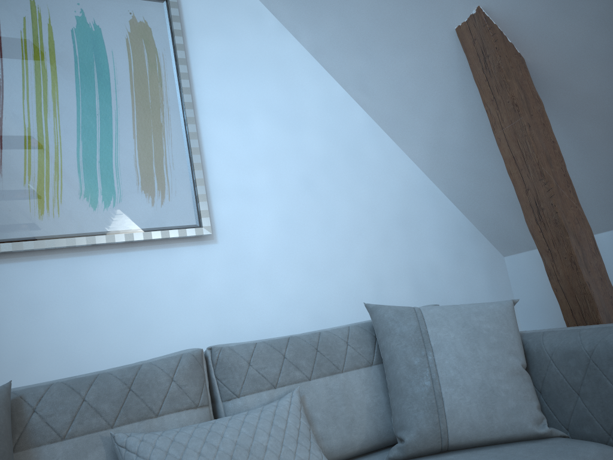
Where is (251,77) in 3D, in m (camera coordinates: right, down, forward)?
(-0.27, -0.75, 2.62)

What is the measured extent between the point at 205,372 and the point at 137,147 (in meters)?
1.09

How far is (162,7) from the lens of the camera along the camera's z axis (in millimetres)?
2455

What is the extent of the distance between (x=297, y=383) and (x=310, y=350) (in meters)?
0.12

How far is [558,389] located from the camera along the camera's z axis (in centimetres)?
162

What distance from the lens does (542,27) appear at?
2.01m

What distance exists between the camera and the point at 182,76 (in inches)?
95.1

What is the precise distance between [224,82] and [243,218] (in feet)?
2.21

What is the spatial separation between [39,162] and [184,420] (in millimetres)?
1208

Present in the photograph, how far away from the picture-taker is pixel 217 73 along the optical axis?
100.0 inches

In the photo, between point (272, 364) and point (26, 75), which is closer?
point (272, 364)

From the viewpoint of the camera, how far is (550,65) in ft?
6.89

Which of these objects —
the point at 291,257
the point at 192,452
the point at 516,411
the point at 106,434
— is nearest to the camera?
the point at 192,452

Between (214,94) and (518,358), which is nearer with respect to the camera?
(518,358)

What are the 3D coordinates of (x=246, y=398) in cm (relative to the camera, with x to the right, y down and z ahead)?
(-18, 50, 159)

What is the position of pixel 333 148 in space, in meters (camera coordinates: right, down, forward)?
(0.14, -0.42, 2.74)

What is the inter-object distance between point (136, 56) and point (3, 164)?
0.74m

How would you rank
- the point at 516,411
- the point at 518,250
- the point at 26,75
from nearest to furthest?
the point at 516,411 < the point at 26,75 < the point at 518,250

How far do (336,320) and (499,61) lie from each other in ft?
4.33

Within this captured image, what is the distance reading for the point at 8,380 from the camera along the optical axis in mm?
1880

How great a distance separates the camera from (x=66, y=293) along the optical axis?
6.65ft

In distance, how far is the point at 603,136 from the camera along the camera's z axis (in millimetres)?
2188
